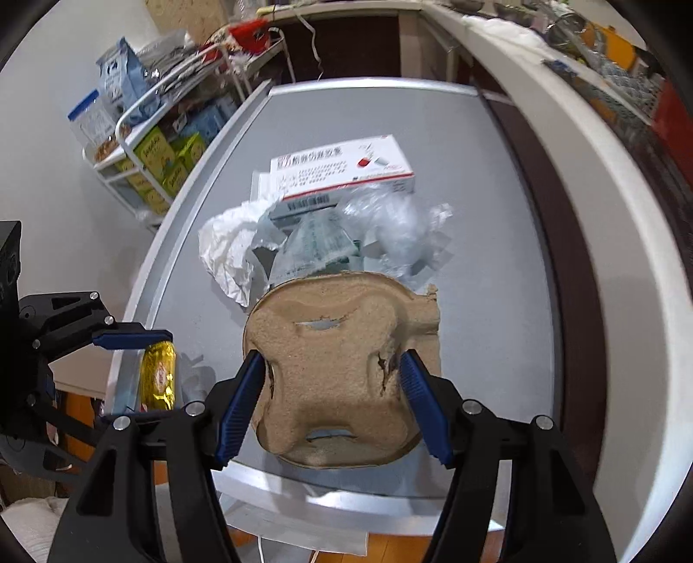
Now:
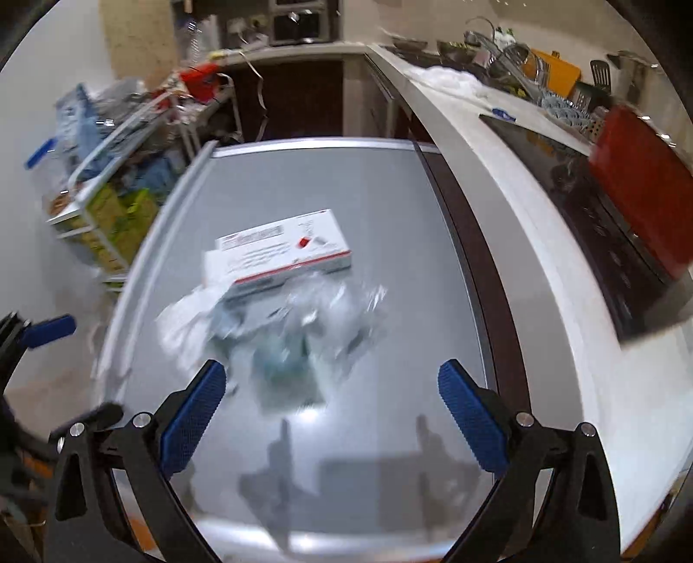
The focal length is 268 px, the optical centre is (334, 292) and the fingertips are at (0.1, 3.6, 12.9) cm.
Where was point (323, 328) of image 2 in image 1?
[382, 246]
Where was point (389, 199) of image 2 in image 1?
[453, 135]
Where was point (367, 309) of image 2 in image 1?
[431, 227]
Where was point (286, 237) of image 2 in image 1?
[344, 158]
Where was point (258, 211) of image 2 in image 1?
[313, 140]
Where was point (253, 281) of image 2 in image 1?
[307, 197]
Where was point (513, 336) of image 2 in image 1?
[584, 259]
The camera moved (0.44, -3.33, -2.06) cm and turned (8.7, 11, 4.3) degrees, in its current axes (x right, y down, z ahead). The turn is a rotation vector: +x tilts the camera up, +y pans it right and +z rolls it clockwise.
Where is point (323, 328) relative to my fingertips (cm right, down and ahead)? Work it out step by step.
Match in image 1: (382, 246)
Lens distortion: small
Without the rotation = (382, 246) rotated by (-8.7, -11, -4.3) degrees = (328, 286)
Parallax in y = 286 − 328 = -42 px
Pixels from centre = 286 − 292 = -6 px
Depth = (focal length × move down − pixels from centre × move ahead) ÷ parallax = (268 × (-3.33) − (-6) × (-2.06)) ÷ (-42) = (-892.44 − 12.36) ÷ (-42) = -904.8 ÷ (-42) = 21.5 cm
Right of the camera = (x − centre x) × depth ÷ focal length = (323 − 334) × 21.5 ÷ 268 = -0.9 cm
Down from the camera = (y − centre y) × depth ÷ focal length = (328 − 292) × 21.5 ÷ 268 = 2.9 cm
Offset = (right, down, depth) − fingertips = (-0.9, 2.9, 21.5) − (0.1, 3.6, 12.9) = (-1.0, -0.7, 8.6) cm
Would closing now pinch that exact spot? no
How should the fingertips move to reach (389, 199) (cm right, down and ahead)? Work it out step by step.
Match in image 1: (453, 135)
Lens distortion: too large to triangulate
Estimated depth ≈ 32.2 cm
Right of the camera ≈ 7.0 cm
Down from the camera ≈ -11.8 cm
Offset = (right, down, depth) − fingertips = (7.0, -11.8, 32.2) − (0.1, 3.6, 12.9) = (6.9, -15.4, 19.3) cm
Would closing now pinch that exact spot? no
